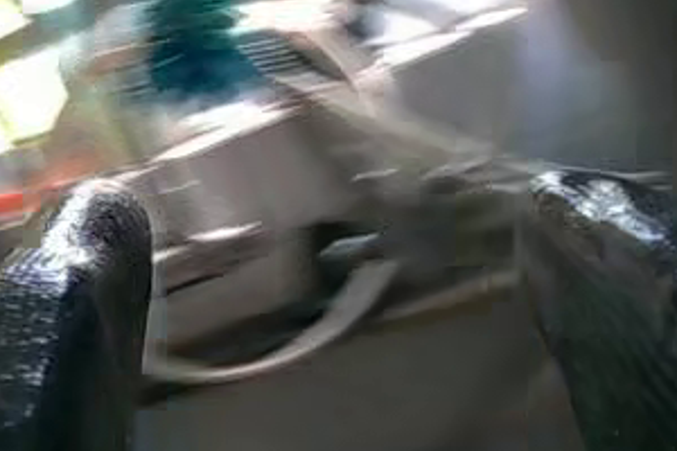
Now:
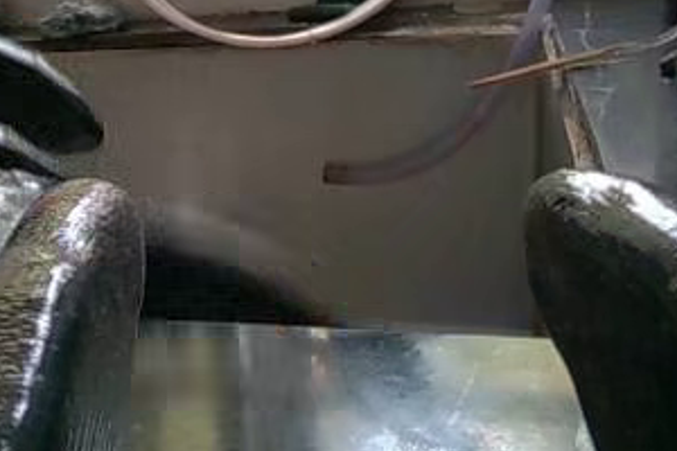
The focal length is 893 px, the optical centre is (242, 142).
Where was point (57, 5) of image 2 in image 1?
hidden
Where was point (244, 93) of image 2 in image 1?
[267, 420]
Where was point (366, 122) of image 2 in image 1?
[407, 415]
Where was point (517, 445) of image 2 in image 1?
out of view
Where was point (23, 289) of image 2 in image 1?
on the gripper
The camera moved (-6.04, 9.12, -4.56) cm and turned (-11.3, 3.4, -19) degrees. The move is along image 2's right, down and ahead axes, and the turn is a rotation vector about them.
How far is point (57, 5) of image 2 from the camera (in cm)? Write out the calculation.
In image 1: hidden, so can't triangulate
Depth ≈ 72.2 cm
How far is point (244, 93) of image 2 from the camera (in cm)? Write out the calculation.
In image 1: (267, 420)
Lens distortion: small
Corrected for the turn = (267, 420) rotated by (11.3, -3.4, 19) degrees = (155, 224)
Parallax in y = 224 − 93 = 131 px
Pixels from centre = 224 − 142 = 82 px
Depth = (focal length × move down − pixels from centre × move ahead) ÷ parallax = (893 × 9.12 − 82 × (-4.56)) ÷ 131 = (8144.16 − (-373.92)) ÷ 131 = 8518.08 ÷ 131 = 65.0 cm
